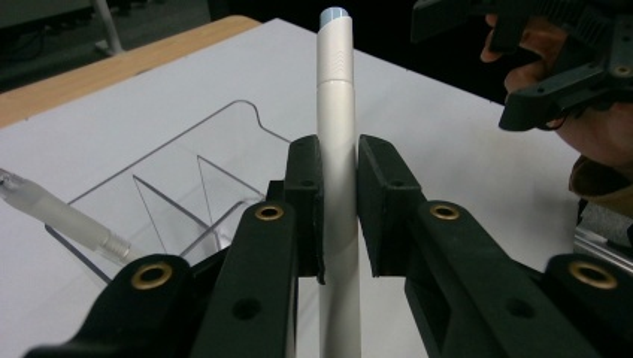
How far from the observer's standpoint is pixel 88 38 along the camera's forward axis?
174.3cm

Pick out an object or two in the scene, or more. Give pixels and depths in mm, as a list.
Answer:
- marker [338, 140]: 95 mm

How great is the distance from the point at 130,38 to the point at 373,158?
7.076 ft

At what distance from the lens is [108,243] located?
15.2 cm

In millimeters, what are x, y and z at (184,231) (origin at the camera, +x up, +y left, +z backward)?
(-29, 73, -178)

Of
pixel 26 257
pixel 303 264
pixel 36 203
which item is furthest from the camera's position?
pixel 26 257

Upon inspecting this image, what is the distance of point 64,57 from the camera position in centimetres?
158.8

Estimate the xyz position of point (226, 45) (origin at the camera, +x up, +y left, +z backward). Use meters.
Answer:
(0.201, 0.136, -0.485)

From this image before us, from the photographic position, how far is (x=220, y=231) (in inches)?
5.93

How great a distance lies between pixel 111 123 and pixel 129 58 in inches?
6.89

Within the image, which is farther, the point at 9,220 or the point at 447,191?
the point at 447,191

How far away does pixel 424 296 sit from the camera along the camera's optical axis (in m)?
0.067

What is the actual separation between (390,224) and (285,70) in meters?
0.416

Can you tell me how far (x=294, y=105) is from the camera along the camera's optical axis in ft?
1.297

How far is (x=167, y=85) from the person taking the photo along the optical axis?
396 millimetres

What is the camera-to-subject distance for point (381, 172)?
74 millimetres

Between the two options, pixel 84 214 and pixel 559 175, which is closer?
pixel 84 214

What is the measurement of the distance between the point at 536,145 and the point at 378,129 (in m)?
0.195
